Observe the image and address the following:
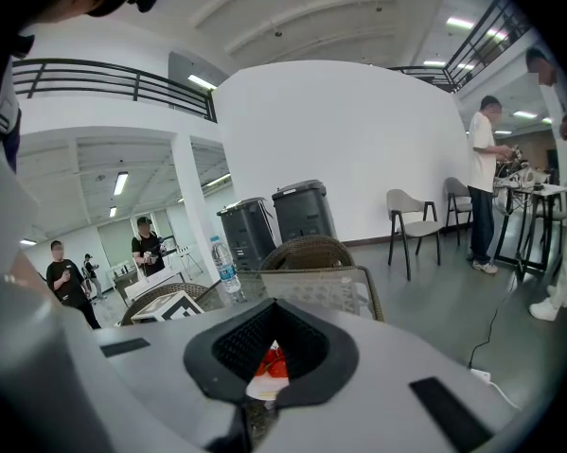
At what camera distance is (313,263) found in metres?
0.828

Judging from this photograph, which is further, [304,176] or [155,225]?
[155,225]

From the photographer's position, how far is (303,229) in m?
1.427

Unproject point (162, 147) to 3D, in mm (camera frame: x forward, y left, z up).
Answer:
(1807, 2071, 1379)

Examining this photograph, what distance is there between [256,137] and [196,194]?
1.313m

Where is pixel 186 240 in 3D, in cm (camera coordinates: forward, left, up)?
(464.5, 356.0, -52.8)

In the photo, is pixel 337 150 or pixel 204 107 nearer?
pixel 337 150

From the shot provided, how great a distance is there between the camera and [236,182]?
7.977 ft

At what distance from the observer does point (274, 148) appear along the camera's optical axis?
81.34 inches

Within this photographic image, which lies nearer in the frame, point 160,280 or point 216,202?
point 160,280

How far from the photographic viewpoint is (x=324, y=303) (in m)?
0.359

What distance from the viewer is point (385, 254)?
1.586 meters

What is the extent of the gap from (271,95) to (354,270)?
104.40 inches

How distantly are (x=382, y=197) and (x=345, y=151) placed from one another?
32.40 inches

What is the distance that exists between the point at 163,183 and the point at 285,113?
11.778 ft

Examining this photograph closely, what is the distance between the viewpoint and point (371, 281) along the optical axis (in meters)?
0.373

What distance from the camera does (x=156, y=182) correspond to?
281.5 centimetres
